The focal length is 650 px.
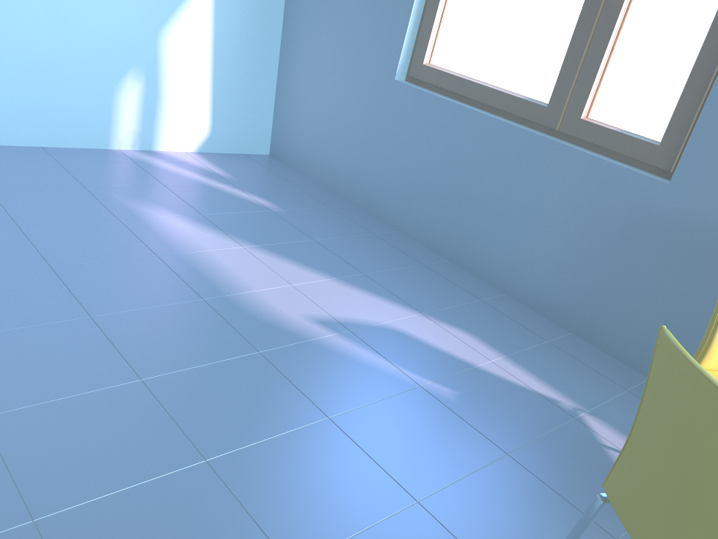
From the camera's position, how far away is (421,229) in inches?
129

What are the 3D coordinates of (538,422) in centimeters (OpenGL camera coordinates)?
(57, -48, -204)

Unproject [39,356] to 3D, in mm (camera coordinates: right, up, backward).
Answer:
(-868, -236, -1753)

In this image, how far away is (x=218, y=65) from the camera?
12.1ft

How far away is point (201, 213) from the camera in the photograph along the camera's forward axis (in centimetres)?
296

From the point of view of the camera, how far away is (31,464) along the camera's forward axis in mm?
1412

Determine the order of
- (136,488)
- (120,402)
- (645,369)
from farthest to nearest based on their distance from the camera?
1. (645,369)
2. (120,402)
3. (136,488)

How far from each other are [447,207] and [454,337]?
892 millimetres

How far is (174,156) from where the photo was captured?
143 inches

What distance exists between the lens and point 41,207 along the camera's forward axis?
2.62 metres

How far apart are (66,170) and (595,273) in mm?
2424

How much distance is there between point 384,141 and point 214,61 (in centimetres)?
112

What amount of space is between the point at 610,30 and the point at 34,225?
234 centimetres

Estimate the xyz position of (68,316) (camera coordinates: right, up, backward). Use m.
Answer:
(-0.88, -0.14, -1.96)

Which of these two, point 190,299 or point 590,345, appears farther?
point 590,345

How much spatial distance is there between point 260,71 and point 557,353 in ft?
8.09

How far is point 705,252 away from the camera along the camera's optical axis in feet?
7.59

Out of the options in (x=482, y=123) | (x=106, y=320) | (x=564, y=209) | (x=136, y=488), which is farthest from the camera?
(x=482, y=123)

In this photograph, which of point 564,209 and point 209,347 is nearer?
point 209,347

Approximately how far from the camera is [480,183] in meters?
2.98

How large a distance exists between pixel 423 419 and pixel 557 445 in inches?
16.5

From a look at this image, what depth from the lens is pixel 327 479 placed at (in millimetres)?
1588

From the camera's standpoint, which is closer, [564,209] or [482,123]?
[564,209]
